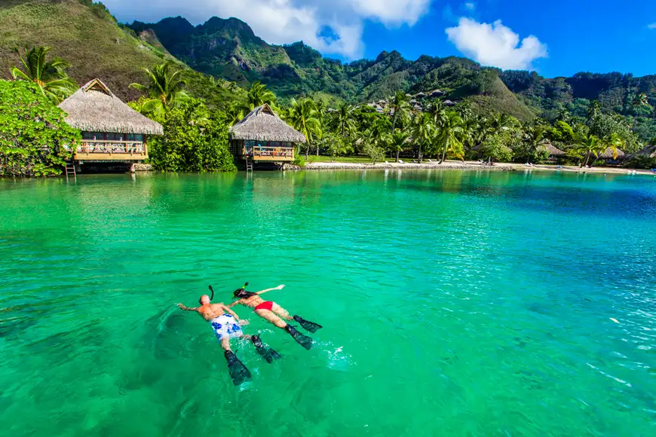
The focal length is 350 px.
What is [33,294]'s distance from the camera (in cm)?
691

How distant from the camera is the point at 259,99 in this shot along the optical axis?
1538 inches

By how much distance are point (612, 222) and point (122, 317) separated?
20.2 metres

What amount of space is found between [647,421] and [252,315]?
5.73 metres

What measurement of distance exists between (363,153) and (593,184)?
31.8 m

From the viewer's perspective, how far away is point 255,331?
578 cm

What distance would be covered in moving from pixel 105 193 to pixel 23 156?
796 cm

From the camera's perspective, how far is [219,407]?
4312mm

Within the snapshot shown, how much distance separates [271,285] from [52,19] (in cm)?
10113

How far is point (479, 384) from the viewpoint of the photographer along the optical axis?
490 centimetres

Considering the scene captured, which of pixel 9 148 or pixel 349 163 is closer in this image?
pixel 9 148

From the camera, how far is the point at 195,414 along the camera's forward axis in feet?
13.8

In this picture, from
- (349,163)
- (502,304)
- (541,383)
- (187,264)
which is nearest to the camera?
(541,383)

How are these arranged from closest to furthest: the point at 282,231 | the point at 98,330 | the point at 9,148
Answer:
the point at 98,330 < the point at 282,231 < the point at 9,148

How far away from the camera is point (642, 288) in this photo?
8375 mm

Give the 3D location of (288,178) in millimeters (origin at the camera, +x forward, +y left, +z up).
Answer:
(28953, 3322, 3322)

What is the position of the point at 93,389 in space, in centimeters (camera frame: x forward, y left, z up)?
(455, 309, -225)

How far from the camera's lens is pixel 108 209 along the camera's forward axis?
1442cm

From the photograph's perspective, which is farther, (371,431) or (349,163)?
(349,163)

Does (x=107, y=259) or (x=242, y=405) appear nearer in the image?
(x=242, y=405)

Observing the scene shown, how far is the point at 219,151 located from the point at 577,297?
29.3 m

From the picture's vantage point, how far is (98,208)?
14.5 metres

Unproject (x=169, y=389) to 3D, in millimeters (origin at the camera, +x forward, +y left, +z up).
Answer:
(4582, 2108, -2278)
